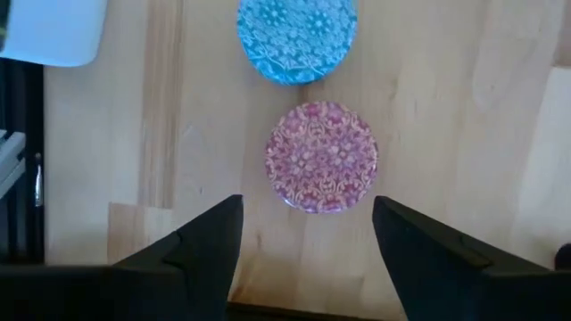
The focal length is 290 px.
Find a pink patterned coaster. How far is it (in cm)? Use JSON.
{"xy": [322, 156], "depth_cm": 15.1}
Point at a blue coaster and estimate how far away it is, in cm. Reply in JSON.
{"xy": [296, 36], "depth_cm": 14.3}
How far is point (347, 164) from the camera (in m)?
0.151
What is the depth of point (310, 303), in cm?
20.7
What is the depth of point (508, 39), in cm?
17.7
